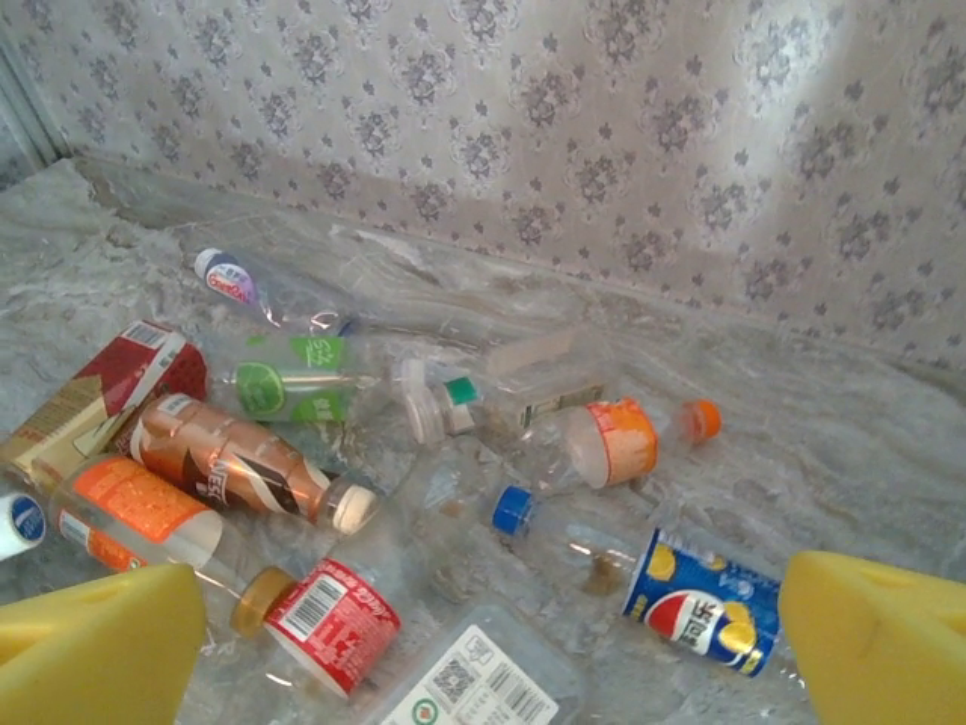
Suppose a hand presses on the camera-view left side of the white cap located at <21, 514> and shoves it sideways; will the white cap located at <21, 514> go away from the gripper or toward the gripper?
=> Toward the gripper.
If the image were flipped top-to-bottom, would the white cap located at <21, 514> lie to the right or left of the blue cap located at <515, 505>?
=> Left.
